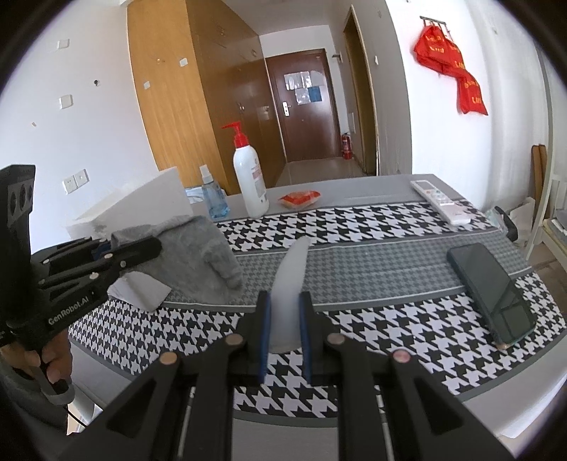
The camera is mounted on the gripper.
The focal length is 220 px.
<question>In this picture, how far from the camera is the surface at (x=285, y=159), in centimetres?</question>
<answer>The depth is 368.8 centimetres.</answer>
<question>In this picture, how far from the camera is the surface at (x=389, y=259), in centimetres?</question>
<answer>It's 26.8 centimetres away.</answer>
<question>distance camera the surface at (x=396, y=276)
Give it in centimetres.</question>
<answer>Maybe 24.0 centimetres.</answer>
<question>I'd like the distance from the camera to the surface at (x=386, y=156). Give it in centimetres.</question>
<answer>The camera is 163.2 centimetres from the surface at (x=386, y=156).</answer>
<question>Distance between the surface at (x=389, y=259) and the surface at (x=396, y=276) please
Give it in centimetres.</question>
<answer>Roughly 3.4 centimetres.</answer>
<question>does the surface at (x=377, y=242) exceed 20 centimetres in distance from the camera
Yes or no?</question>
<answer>Yes.</answer>
